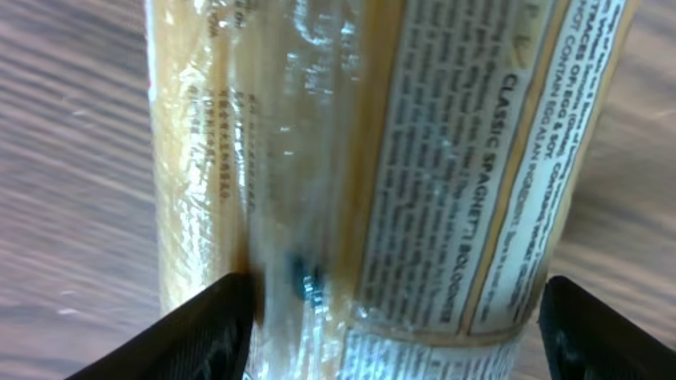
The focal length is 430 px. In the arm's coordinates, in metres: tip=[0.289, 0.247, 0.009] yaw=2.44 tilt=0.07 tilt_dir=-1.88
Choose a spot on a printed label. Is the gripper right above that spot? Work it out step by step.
Printed label: pixel (525, 225)
Spot straight below the gripper: (400, 296)
Gap right in the image ≈ 0.023 m
Gap up in the image ≈ 0.022 m
Image right, in the arm's axes = (cos(yaw), sin(yaw)) = (cos(2.44), sin(2.44)) = (-0.764, 0.645)
Image up, in the arm's axes = (-sin(yaw), cos(yaw)) = (-0.645, -0.764)
Move = gap right · image right + gap up · image up = 0.023 · (-0.764, 0.645) + 0.022 · (-0.645, -0.764) = (-0.032, -0.002) m
Goal = tip + move = (0.289, 0.247) + (-0.032, -0.002) = (0.257, 0.245) m
Length of the move = √((-0.032)² + (-0.002)²) = 0.032 m
Lined up (within 0.02 m)? 0.032 ≥ 0.02, so no
